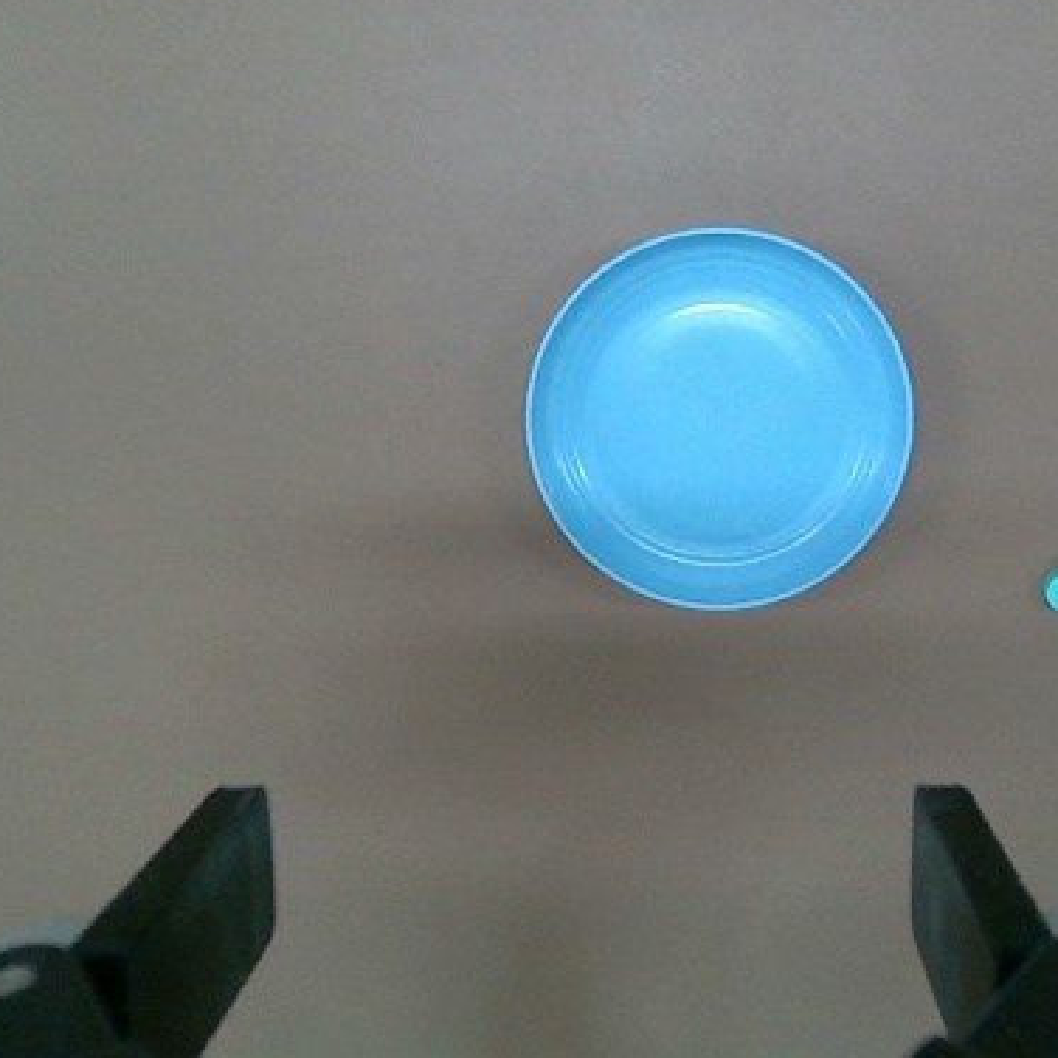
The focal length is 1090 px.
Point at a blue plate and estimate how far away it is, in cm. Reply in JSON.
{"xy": [721, 386], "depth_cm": 57.2}
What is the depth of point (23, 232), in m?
0.573
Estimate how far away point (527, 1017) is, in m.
0.627
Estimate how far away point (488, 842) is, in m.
0.614
